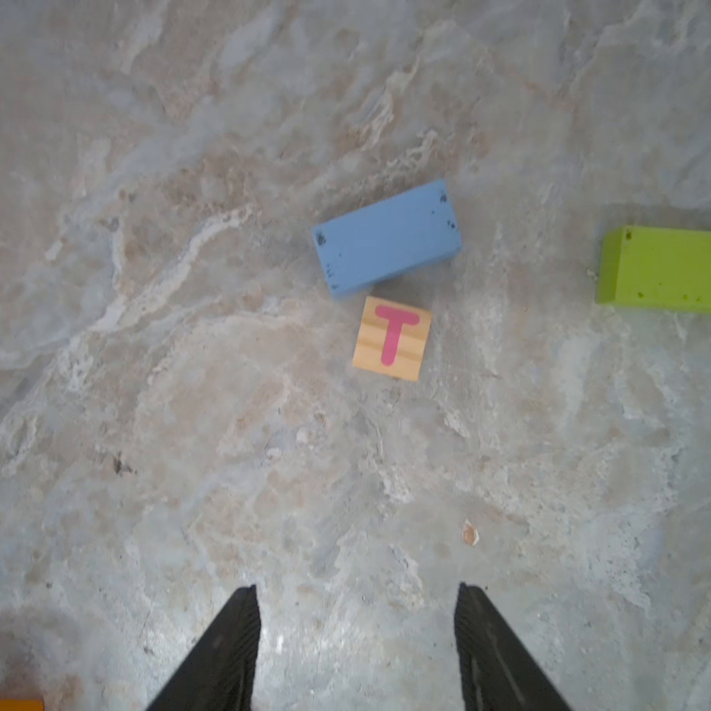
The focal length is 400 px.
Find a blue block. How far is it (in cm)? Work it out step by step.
Pixel: (401, 233)
Opposite edges: (321, 262), (454, 215)
Size in pixels = √((454 - 321)² + (262 - 215)²) = 141 px
Physical size ≈ 6.1 cm
Depth = focal length × physical size / size in pixels = 400 × 6.1 / 141 = 17.3 cm
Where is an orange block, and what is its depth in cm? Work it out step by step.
Pixel: (393, 324)
Opposite edges: (359, 331), (424, 346)
Size in pixels = √((424 - 359)² + (346 - 331)²) = 67 px
Physical size ≈ 3.0 cm
Depth = focal length × physical size / size in pixels = 400 × 3.0 / 67 = 17.9 cm
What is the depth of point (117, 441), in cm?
19.8
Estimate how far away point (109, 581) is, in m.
0.204
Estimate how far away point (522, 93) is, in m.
0.181
